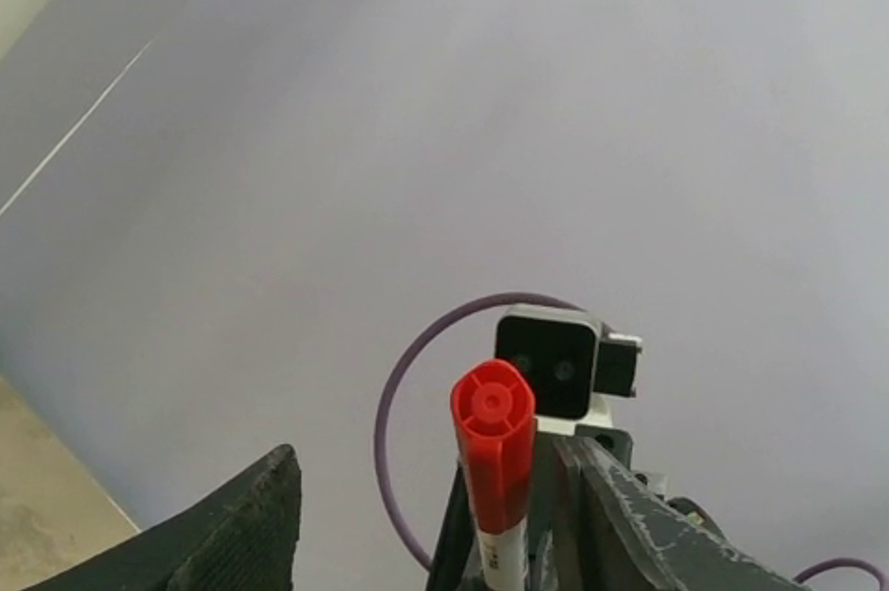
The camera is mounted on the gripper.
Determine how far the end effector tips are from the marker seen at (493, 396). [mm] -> Roughly 34 mm
